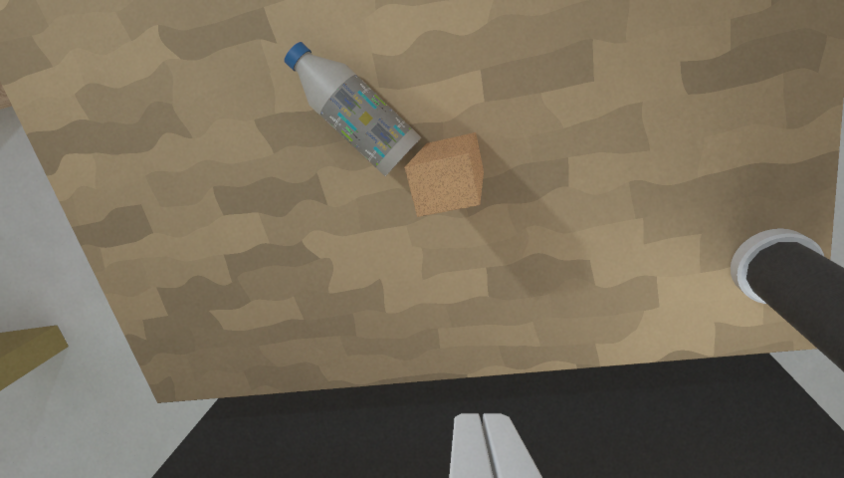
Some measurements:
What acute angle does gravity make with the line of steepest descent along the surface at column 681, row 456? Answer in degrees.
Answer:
0
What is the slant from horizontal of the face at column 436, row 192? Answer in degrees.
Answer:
0
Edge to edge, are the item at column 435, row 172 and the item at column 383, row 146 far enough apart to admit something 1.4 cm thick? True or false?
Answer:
False
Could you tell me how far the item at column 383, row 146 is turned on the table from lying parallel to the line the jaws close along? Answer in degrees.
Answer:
42
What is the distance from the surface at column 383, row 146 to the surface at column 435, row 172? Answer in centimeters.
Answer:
10.7
